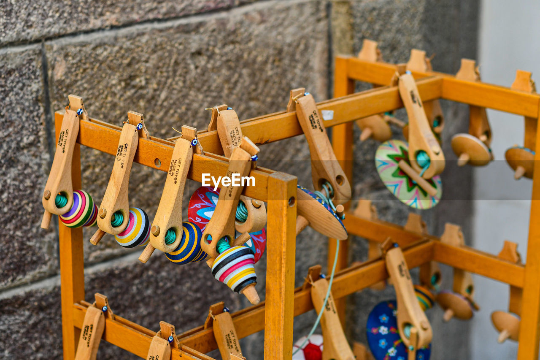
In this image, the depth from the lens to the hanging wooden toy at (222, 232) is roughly 811 mm.
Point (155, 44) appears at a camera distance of 1178 mm.
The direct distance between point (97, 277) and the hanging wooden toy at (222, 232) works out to 428 mm.
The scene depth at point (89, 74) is 1125 mm.
